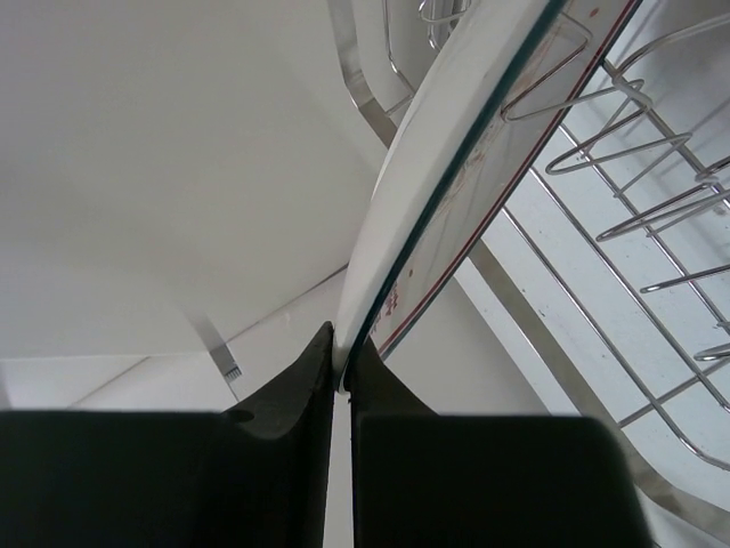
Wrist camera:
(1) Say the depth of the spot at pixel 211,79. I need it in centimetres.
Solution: Somewhere near 30.9 cm.
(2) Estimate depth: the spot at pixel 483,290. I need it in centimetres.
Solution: 79.3 cm or so.
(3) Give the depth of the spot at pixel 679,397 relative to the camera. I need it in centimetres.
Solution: 38.7 cm, roughly.
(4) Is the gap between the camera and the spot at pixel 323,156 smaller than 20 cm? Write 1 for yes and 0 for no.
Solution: 0
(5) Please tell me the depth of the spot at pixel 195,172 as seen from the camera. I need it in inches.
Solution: 15.3 in or so.
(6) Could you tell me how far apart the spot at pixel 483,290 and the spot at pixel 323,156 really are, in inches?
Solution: Close to 16.4 in.
